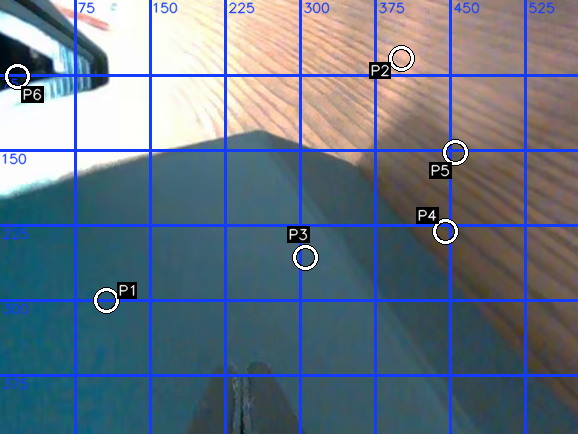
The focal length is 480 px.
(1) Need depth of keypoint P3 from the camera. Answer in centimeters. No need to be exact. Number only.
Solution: 21
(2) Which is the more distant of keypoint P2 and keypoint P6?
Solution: keypoint P2
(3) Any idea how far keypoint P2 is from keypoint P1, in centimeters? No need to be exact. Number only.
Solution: 23
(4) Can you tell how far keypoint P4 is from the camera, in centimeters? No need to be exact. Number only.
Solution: 26
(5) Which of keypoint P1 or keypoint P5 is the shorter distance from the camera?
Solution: keypoint P1
